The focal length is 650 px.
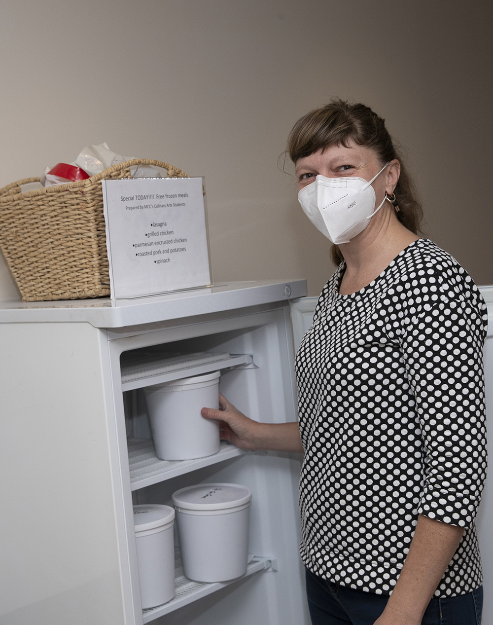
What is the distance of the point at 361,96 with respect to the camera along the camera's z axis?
256 centimetres

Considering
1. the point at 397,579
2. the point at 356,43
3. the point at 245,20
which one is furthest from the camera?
the point at 356,43

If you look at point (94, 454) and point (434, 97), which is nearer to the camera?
point (94, 454)

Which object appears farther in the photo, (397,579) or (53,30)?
(53,30)

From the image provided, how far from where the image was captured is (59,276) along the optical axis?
1.42 metres

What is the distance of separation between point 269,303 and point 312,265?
86 cm

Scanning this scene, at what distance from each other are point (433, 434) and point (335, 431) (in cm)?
21

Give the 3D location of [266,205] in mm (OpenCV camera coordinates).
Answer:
(69, -360, 2195)

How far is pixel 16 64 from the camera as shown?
5.29 feet

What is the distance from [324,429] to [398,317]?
0.89ft

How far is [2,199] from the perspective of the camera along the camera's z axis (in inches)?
57.3

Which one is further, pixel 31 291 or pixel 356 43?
pixel 356 43

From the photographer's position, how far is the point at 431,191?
290 cm

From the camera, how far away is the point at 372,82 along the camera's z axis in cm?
261

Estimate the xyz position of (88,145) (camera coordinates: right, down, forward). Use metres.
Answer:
(-0.42, -0.44, 1.73)

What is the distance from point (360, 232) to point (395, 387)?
0.33m

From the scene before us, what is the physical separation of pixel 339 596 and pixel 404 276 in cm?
59

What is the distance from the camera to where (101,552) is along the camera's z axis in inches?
47.4

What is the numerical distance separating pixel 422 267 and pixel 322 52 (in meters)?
1.58

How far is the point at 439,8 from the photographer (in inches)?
115

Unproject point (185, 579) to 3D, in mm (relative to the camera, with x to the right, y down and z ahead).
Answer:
(-141, 617, 1500)

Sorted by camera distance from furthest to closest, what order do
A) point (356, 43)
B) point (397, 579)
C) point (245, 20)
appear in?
point (356, 43) → point (245, 20) → point (397, 579)

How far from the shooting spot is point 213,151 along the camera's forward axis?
6.67 feet
